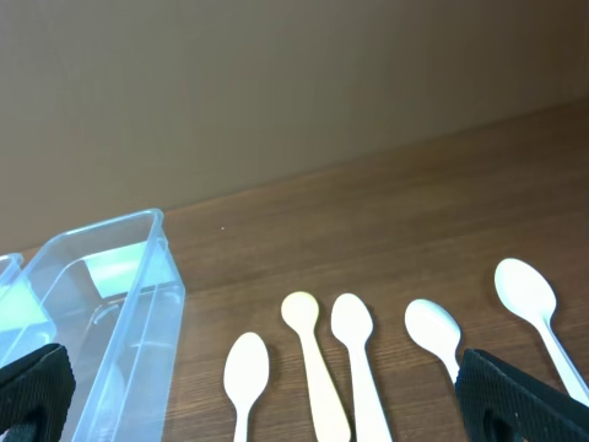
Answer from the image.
Distance from camera to the point at column 513, row 117: does it exceed 120 cm? (Y/N)
N
How much more distant than the point at column 180, row 337 is the point at column 549, row 31? Use centimetres. Answer in a sentence.
The extra depth of the point at column 549, row 31 over the point at column 180, row 337 is 19.5 cm.
The point at column 538, row 143: more than 100 cm from the lens or not? (Y/N)
N
I need to know: is the point at column 425, row 68 over 80 cm from the camera? (Y/N)
N
Please determine how far apart the point at column 538, row 143 and the point at column 557, row 416 are. Use centimetres. Answer in a sentence.
The Euclidean distance from the point at column 538, row 143 to the point at column 557, row 416 measures 56.2 cm.
